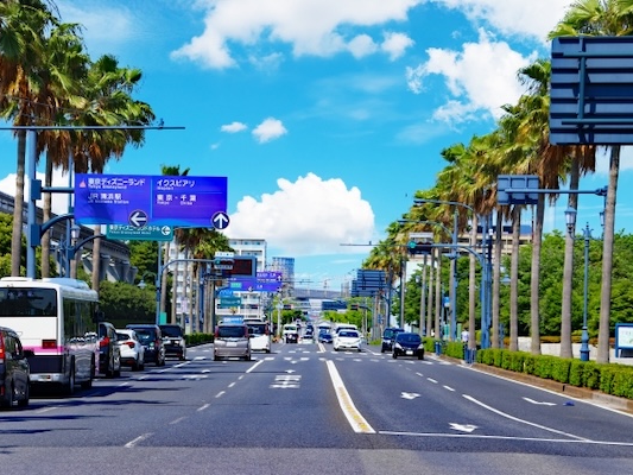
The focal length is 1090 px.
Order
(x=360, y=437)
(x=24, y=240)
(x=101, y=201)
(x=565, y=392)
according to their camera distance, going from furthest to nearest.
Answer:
(x=24, y=240) > (x=101, y=201) > (x=565, y=392) > (x=360, y=437)

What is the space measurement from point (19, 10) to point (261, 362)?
926 inches

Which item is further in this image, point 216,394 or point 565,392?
point 565,392

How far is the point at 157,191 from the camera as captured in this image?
1635 inches

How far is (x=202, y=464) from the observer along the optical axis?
12650 millimetres

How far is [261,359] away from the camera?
59.1m

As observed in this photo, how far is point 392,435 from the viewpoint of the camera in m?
17.2

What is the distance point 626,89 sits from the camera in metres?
19.4

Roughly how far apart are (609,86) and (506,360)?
2878cm

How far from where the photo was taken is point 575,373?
111 feet

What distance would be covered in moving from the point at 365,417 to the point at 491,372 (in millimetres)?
29267

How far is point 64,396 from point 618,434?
1410 cm

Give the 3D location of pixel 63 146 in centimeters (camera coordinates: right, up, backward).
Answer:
(-1019, 366, -4401)

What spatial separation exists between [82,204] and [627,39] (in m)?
25.9

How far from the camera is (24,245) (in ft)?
228

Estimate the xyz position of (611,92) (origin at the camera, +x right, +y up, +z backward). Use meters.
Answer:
(5.23, 2.58, -19.46)

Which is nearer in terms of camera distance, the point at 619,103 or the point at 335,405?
the point at 619,103

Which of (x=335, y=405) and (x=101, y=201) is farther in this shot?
(x=101, y=201)

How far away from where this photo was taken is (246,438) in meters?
16.1

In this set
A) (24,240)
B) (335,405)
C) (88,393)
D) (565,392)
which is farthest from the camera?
(24,240)

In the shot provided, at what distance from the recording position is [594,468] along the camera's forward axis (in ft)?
44.2

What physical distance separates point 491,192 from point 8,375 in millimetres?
39662

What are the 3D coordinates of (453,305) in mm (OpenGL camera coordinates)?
(8644, -4322, -69293)
